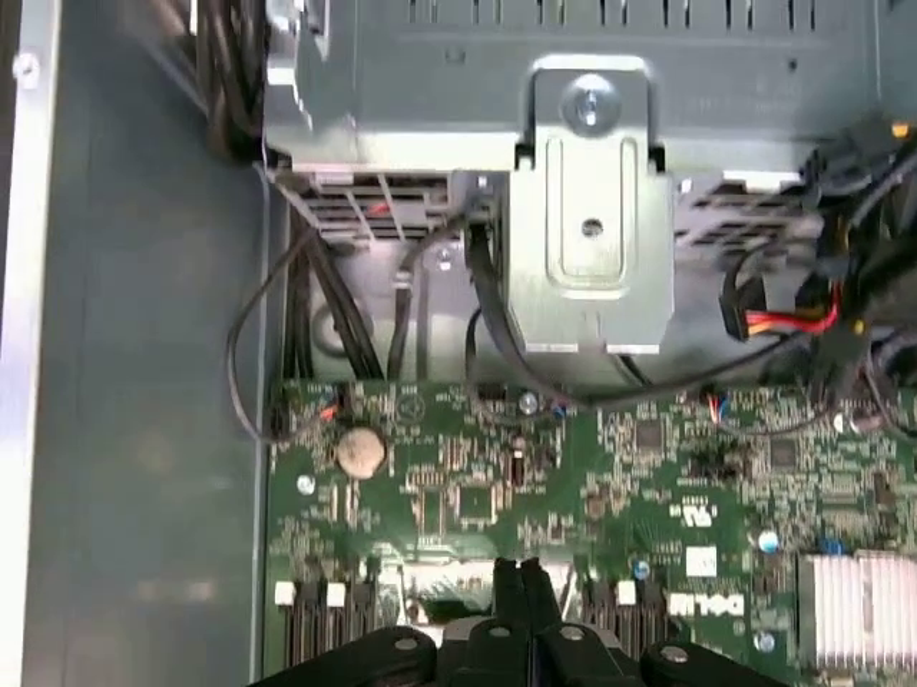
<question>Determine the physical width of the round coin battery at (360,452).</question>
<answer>2.0 centimetres, roughly.</answer>
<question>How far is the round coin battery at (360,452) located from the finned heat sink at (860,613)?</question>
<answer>Just about 22.0 centimetres.</answer>
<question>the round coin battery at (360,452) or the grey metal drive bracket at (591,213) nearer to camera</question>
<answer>The grey metal drive bracket, I think.</answer>
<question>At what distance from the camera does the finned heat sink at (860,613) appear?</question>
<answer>23.5 centimetres, roughly.</answer>
